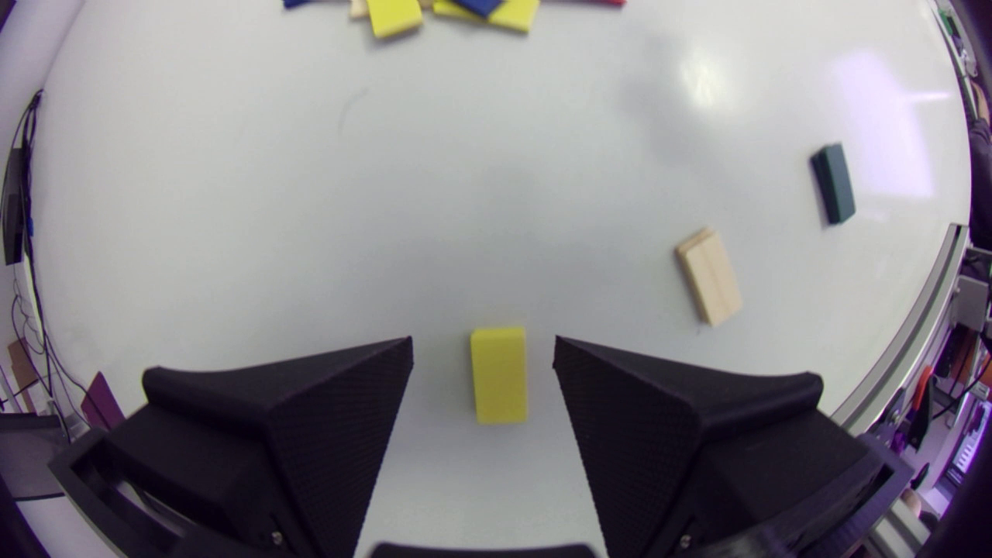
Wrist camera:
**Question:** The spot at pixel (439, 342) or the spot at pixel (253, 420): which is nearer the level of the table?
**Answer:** the spot at pixel (439, 342)

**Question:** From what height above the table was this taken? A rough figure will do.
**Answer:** roughly 14 centimetres

